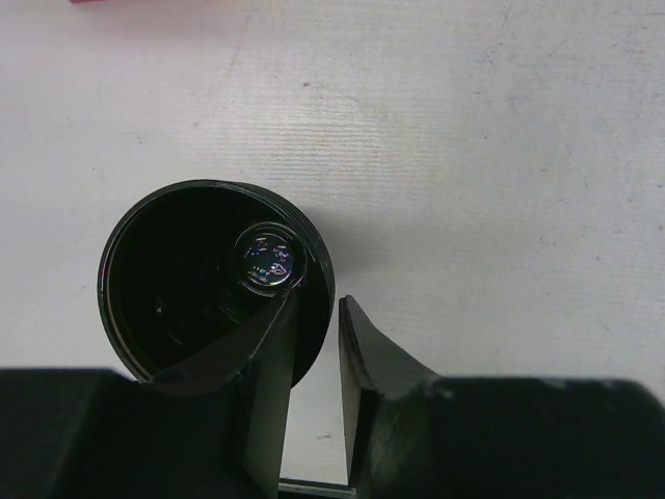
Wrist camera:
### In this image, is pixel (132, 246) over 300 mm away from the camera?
no

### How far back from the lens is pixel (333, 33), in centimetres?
24.4 cm

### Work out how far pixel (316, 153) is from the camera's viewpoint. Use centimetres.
25.5 cm

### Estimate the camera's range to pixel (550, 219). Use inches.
9.8 in

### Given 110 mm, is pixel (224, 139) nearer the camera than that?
no

